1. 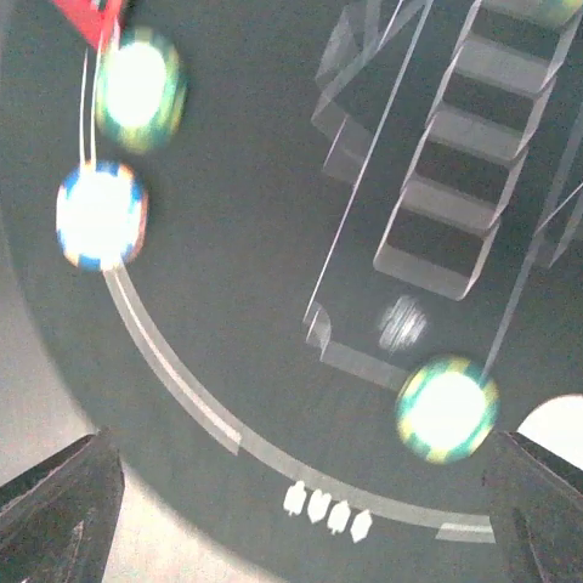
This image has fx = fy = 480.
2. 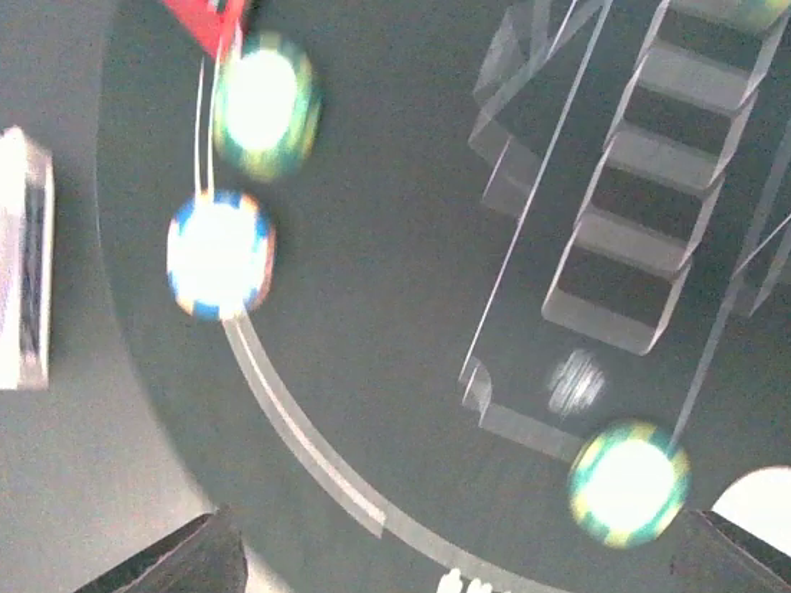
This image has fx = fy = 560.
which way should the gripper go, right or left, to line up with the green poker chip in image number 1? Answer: Left.
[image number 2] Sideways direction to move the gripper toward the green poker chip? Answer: Left.
